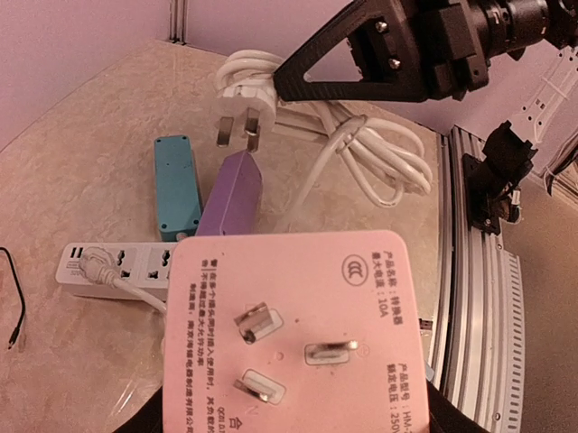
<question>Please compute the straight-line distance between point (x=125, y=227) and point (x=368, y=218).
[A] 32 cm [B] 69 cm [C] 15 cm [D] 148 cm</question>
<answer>[A]</answer>
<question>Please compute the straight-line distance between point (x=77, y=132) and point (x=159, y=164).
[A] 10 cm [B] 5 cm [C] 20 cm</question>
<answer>[C]</answer>
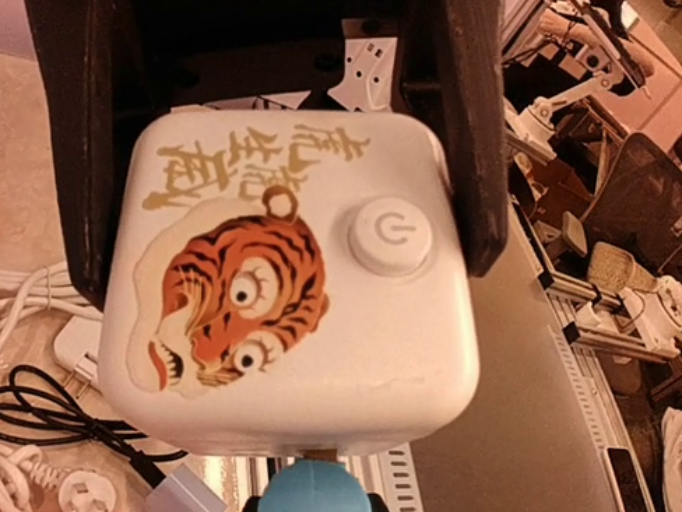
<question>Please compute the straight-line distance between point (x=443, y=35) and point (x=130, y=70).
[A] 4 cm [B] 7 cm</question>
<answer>[B]</answer>
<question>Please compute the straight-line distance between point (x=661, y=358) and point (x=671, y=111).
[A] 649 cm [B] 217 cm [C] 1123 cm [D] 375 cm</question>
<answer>[D]</answer>
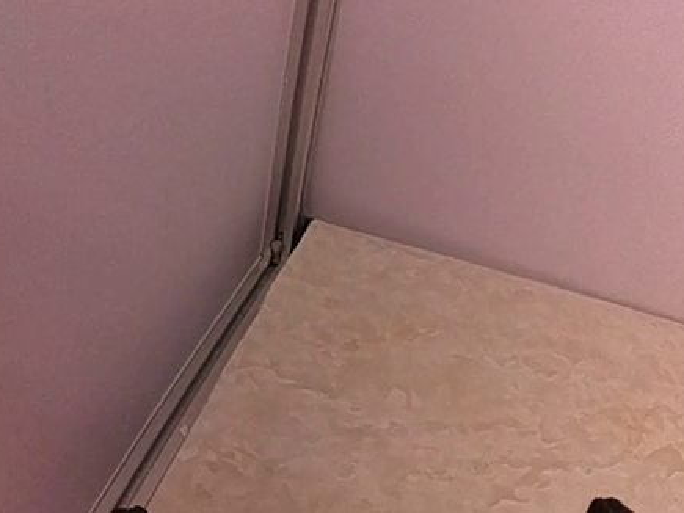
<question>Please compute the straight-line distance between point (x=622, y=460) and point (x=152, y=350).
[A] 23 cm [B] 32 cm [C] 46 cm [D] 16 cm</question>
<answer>[B]</answer>
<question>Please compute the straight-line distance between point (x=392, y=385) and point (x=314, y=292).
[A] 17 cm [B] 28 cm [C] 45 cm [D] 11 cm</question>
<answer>[D]</answer>
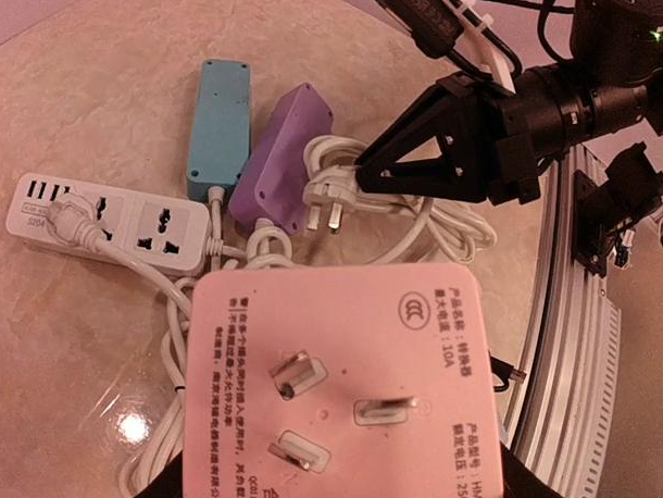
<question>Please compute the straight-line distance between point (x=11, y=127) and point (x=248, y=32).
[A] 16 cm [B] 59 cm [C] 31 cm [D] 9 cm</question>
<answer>[C]</answer>
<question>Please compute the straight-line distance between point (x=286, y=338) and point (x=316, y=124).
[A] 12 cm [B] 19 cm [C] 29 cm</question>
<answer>[C]</answer>
